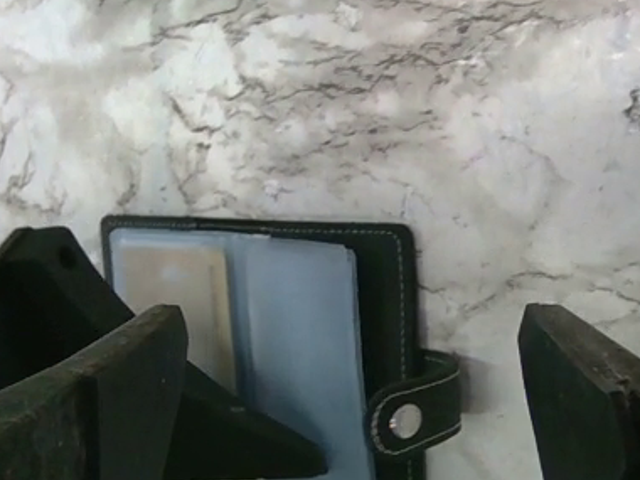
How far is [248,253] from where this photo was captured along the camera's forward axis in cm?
27.3

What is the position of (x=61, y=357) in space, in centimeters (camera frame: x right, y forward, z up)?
(-8.3, 24.6, -3.8)

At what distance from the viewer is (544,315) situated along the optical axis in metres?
0.132

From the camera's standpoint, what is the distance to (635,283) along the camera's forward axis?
0.629ft

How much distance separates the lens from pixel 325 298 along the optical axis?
25.1 cm

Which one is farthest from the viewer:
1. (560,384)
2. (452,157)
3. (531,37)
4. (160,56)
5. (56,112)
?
(56,112)

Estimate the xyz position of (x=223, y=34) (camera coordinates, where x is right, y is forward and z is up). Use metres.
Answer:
(-0.035, 0.276, 0.077)

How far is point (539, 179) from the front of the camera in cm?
20.5

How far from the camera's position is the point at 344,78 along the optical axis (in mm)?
244

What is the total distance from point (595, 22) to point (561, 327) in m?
0.103

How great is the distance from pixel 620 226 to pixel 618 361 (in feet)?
0.323

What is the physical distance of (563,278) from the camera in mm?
205

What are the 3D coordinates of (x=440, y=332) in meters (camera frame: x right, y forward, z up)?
(0.039, 0.233, -0.030)

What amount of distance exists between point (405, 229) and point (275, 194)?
0.058m

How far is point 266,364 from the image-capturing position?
271 millimetres

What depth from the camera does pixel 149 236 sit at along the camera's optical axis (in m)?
0.302

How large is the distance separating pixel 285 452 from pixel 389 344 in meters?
0.053

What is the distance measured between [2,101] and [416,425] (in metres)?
0.276

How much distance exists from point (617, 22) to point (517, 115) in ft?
0.121

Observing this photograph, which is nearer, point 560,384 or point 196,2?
point 560,384

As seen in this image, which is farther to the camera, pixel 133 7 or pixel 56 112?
pixel 56 112

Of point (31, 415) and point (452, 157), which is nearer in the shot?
point (31, 415)

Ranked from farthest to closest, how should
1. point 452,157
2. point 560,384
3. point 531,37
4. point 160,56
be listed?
point 160,56, point 452,157, point 531,37, point 560,384
